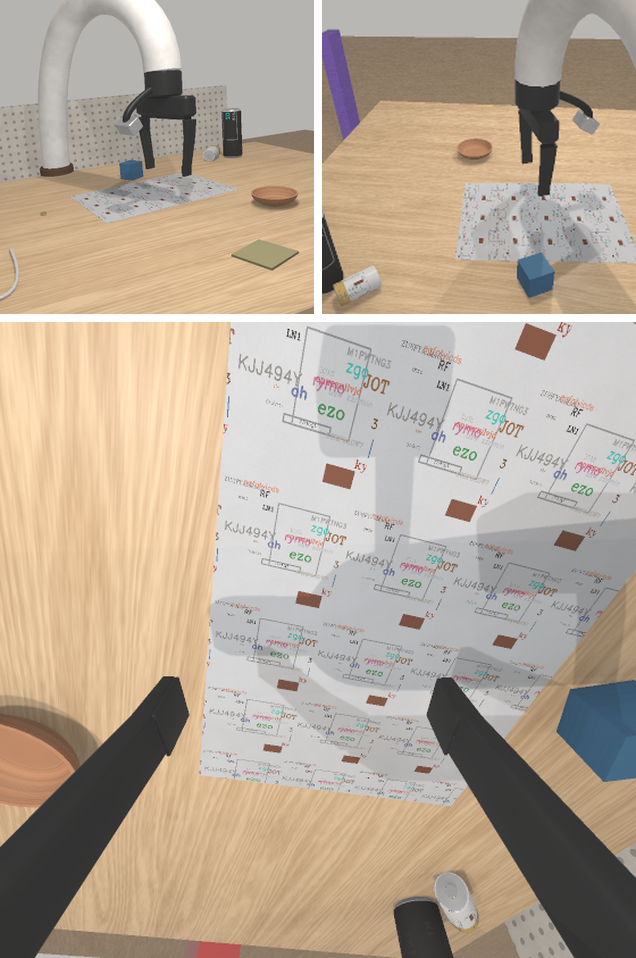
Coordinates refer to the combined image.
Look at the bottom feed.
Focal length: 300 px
[request] Identify the one closer to the camera: the cube located at (601, 727) or pixel (170, 573).
[reply] Should be pixel (170, 573).
[request] What is the depth value of the bowl located at (32, 762)?
[reply] Looks like 20.7cm.
[request] What's the depth to the battery located at (457, 902)?
[reply] Its depth is about 29.3cm.
[request] Give me the depth of pixel (276, 499).
[reply] I'd say 13.3cm.
[request] What's the z-distance of pixel (584, 781) from the camera?
[reply] 24.4cm, roughly.
[request] Could you estimate how far pixel (257, 704) is from the camera?
[reply] Estimated at 19.2cm.
[request] ok so pixel (416, 433) and pixel (13, 645), which one is further away from the camera in this shot
[reply] I think pixel (13, 645).
